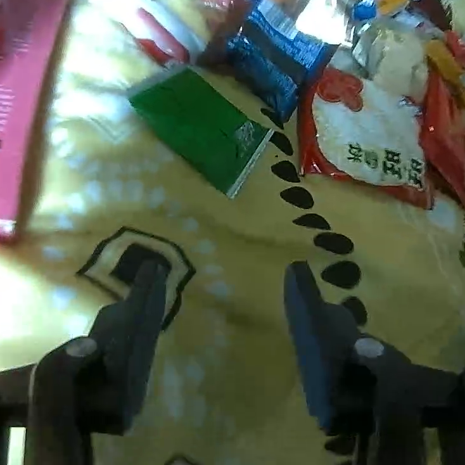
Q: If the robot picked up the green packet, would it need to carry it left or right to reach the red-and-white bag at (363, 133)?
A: right
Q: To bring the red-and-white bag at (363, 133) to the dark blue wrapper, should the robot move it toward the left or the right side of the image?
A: left
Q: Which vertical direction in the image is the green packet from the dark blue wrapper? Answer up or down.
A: down
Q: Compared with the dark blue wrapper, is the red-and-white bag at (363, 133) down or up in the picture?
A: down
